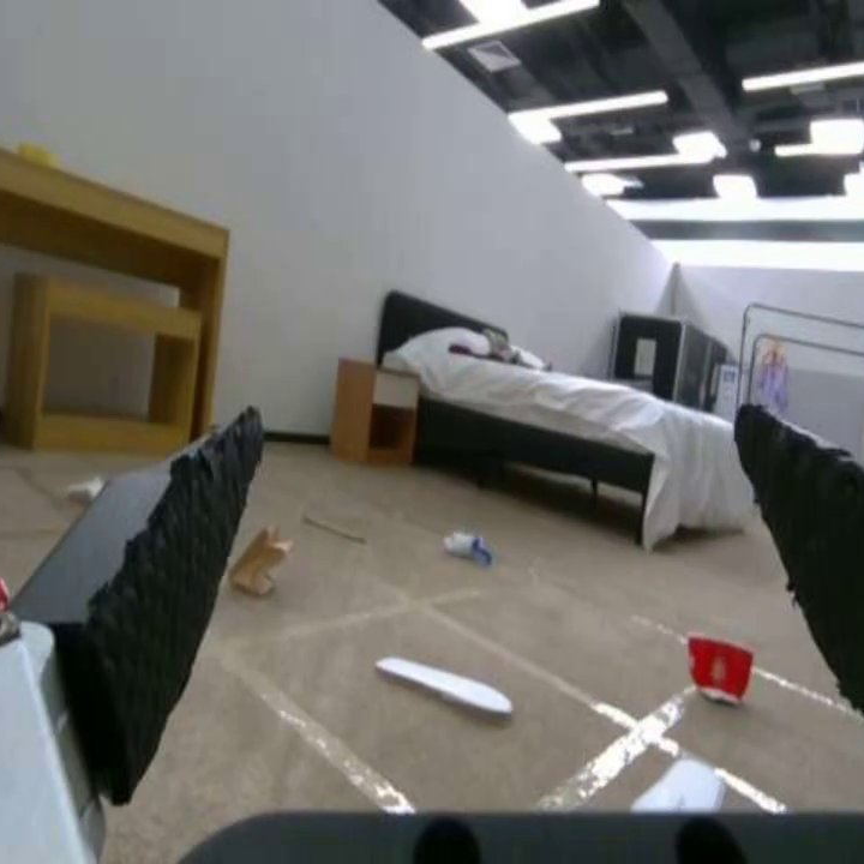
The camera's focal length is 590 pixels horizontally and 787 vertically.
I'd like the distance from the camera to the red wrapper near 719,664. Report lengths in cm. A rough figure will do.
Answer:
127
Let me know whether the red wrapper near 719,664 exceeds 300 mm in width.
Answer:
No.
